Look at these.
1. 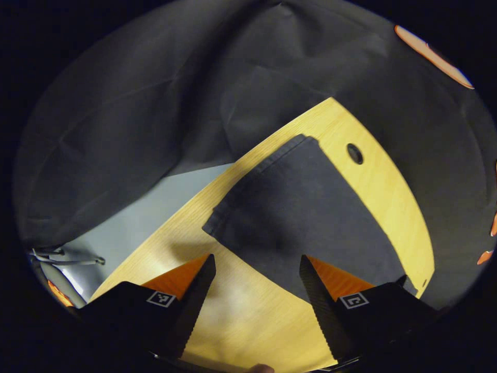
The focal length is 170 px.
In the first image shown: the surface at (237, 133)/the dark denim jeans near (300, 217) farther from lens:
surface at (237, 133)
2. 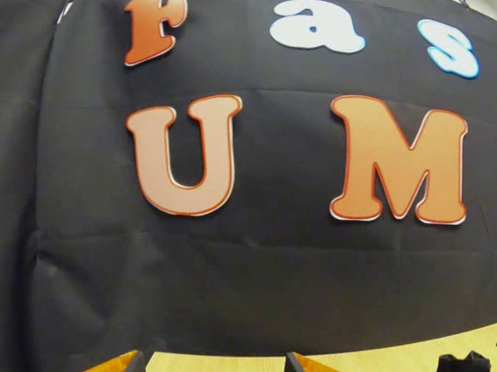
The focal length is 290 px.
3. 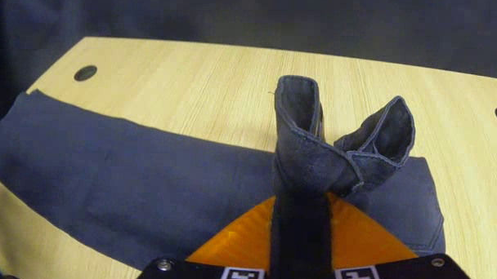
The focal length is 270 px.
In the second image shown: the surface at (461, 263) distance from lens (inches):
24.6
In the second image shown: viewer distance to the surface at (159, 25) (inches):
29.7
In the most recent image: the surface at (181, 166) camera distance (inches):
12.2
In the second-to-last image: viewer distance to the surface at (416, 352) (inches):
22.4
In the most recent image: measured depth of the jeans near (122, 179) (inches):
11.6
